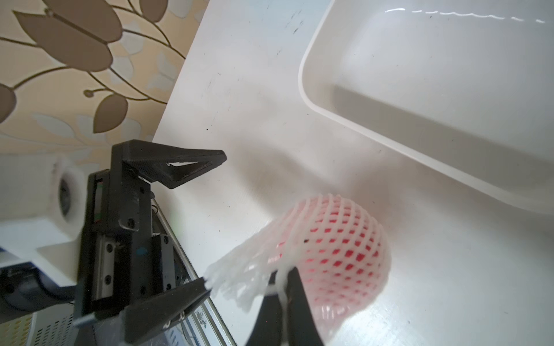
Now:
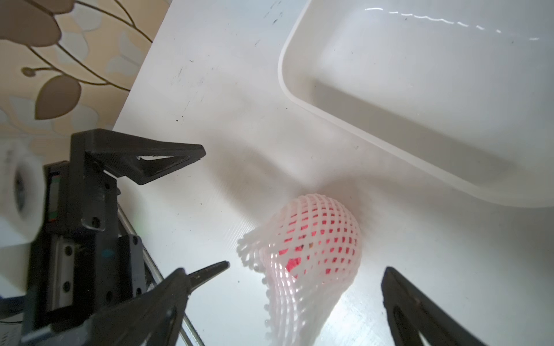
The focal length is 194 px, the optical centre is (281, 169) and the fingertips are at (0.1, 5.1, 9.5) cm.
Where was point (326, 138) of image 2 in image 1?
[348, 142]
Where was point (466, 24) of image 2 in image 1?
[500, 17]
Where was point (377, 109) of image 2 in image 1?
[400, 112]
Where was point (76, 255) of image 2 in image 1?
[116, 252]
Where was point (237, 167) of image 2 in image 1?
[263, 171]
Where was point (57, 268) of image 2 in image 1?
[100, 263]
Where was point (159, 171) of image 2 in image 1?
[186, 176]
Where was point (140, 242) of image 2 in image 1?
[172, 241]
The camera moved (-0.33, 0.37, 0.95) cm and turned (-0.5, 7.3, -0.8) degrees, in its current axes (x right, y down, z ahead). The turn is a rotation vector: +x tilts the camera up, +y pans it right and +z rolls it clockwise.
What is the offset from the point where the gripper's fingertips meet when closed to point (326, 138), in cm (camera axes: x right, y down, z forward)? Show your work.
Same point in image 1: (348, 142)
Lens distortion: small
Corrected for the turn = (348, 142) rotated by (0.5, -7.3, 0.8) degrees = (322, 142)
Shift in x = 322 - 326 = -4 px, too small to triangulate
Depth ≈ 23.2 cm
Right of the camera ≈ 5.4 cm
Down from the camera ≈ -3.4 cm
Offset = (right, down, depth) - fingertips = (5.4, -3.4, 23.2) - (0.1, 5.1, 9.5) = (5.3, -8.5, 13.7) cm
Between the fingers? no
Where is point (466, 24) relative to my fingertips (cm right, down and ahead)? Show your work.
Same point in image 1: (500, 17)
Lens distortion: small
Corrected for the turn = (500, 17) rotated by (0.5, -7.3, 0.8) degrees = (453, 35)
Shift in x = 453 - 466 = -13 px
Pixels from centre = 453 - 281 = 172 px
Depth = (focal length · move right - pixels from centre · move ahead) / shift = (194 · (-0.33) - 172 · 0.95) / (-13) = (-64.02 - 163.4) / (-13) = -227.42 / (-13) = 17.5 cm
Right of the camera ≈ 16.7 cm
Down from the camera ≈ -12.3 cm
Offset = (right, down, depth) - fingertips = (16.7, -12.3, 17.5) - (0.1, 5.1, 9.5) = (16.6, -17.4, 8.0) cm
Between the fingers? no
